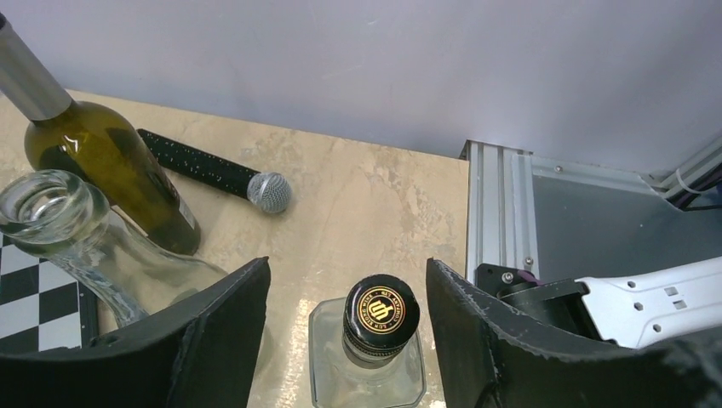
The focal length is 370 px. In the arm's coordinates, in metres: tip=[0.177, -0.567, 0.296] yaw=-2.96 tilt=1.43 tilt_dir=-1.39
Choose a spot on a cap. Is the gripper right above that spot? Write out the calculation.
Cap: at (382, 312)
Where the gripper would land: (347, 319)
Offset right in the picture: about 0.014 m
Offset up in the picture: about -0.019 m
Picture right, in the arm's axes = (cos(yaw), sin(yaw)) = (cos(-2.96), sin(-2.96)) = (-0.984, -0.181)
Picture up, in the arm's axes = (-sin(yaw), cos(yaw)) = (0.181, -0.984)
Move = offset right * picture right + offset up * picture up = 0.014 * (-0.984, -0.181) + (-0.019) * (0.181, -0.984) = (-0.017, 0.016) m
Target = tip + move = (0.177, -0.567) + (-0.017, 0.016) = (0.160, -0.551) m
Distance to move = sqrt((-0.017)^2 + 0.016^2) = 0.023 m
Lined up (within 0.02 m)? 0.023 >= 0.02, so no
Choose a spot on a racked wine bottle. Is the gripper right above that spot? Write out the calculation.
Racked wine bottle: at (83, 140)
Where the gripper would land: (347, 319)
Offset right in the picture: about -0.195 m
Offset up in the picture: about 0.122 m
Picture right, in the arm's axes = (cos(yaw), sin(yaw)) = (cos(-2.96), sin(-2.96)) = (-0.984, -0.181)
Picture up, in the arm's axes = (-sin(yaw), cos(yaw)) = (0.181, -0.984)
Move = offset right * picture right + offset up * picture up = -0.195 * (-0.984, -0.181) + 0.122 * (0.181, -0.984) = (0.214, -0.085) m
Target = tip + move = (0.177, -0.567) + (0.214, -0.085) = (0.391, -0.652) m
Distance to move = sqrt(0.214^2 + (-0.085)^2) = 0.230 m
Lined up (within 0.02 m)? 0.230 >= 0.02, so no
